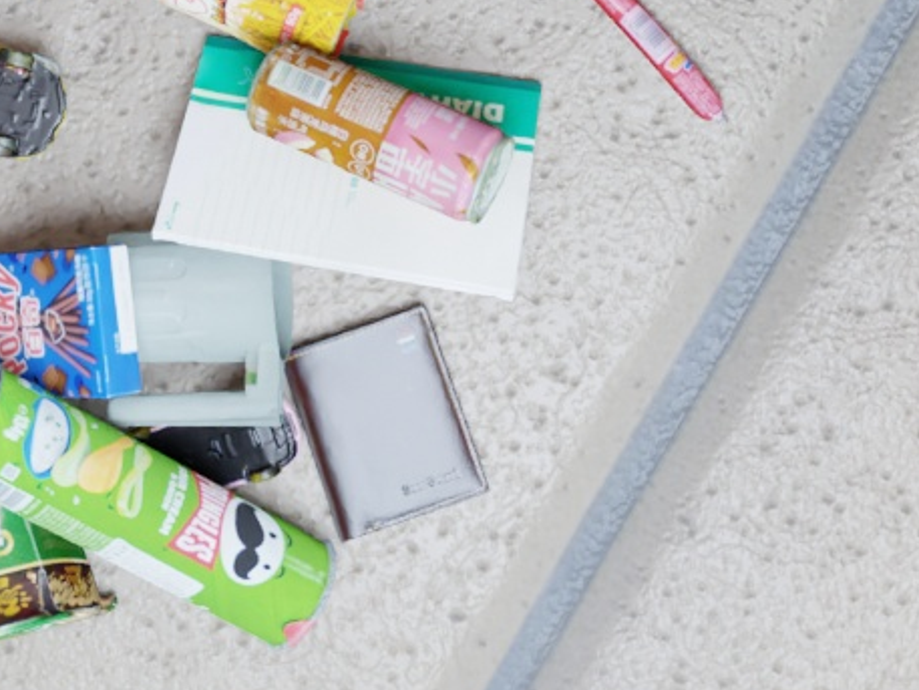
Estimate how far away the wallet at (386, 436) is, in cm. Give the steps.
Opposite edges: (350, 327), (416, 516)
True span ≈ 12.2 cm
Span in the image = √((416 - 350)² + (516 - 327)²) = 200 px
Focal length ≈ 1850 px
Depth = focal length × true span / span in the image = 1850 × 12.2 / 200 = 112.8 cm
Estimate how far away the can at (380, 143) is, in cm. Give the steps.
Opposite edges: (255, 78), (500, 183)
True span ≈ 15.2 cm
Span in the image = √((500 - 255)² + (183 - 78)²) = 267 px
Depth = focal length × true span / span in the image = 1850 × 15.2 / 267 = 105.3 cm
